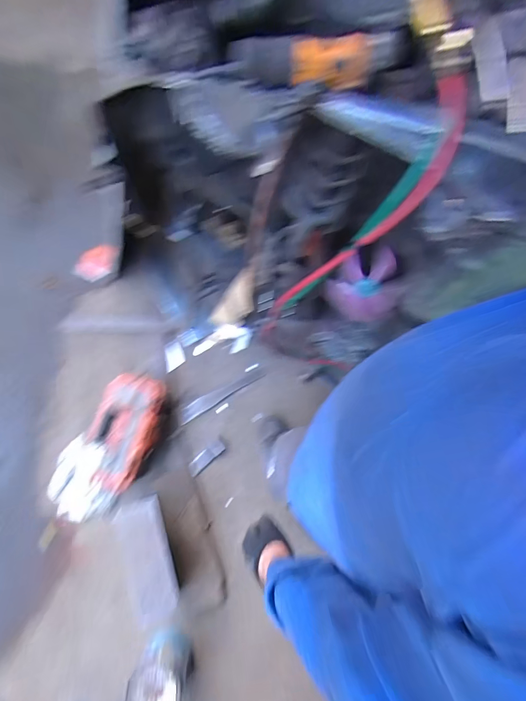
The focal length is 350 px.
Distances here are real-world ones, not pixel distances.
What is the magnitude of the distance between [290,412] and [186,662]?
92.1 centimetres

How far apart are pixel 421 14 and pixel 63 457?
1716 mm

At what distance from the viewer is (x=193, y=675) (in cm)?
114.8

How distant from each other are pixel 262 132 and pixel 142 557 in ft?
4.15

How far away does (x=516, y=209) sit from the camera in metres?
0.65

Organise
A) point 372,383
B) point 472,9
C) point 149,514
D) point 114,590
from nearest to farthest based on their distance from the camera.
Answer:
point 372,383 < point 472,9 < point 149,514 < point 114,590

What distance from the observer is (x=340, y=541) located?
1.390ft

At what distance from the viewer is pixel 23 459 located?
1414 millimetres

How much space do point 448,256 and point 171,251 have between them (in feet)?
3.80

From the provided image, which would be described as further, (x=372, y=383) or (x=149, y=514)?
(x=149, y=514)

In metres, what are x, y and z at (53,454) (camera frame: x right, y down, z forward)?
(-0.879, 0.435, 1.449)

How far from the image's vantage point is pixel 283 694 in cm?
120.2

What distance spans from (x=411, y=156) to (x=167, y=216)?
2.582 ft

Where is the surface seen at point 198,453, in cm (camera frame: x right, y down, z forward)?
(-26.3, 41.8, 140.1)

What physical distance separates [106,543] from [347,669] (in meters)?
1.29

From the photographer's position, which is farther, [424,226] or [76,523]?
[76,523]

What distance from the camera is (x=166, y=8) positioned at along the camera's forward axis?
27.30 inches

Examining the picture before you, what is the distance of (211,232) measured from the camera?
1512 mm

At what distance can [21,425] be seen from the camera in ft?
4.66

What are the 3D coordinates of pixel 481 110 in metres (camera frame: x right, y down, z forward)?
(0.410, -0.452, 0.650)

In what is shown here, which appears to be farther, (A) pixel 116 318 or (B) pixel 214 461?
(A) pixel 116 318

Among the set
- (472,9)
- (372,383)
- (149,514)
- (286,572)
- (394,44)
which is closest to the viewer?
(372,383)

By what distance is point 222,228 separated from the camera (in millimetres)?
1509
